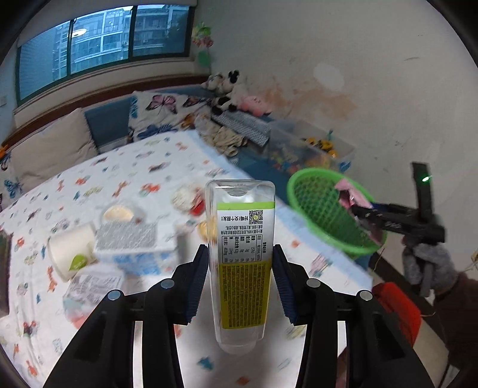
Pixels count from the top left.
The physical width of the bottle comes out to four centimetres.
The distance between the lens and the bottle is eleven centimetres.
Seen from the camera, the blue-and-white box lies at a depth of eighteen centimetres.
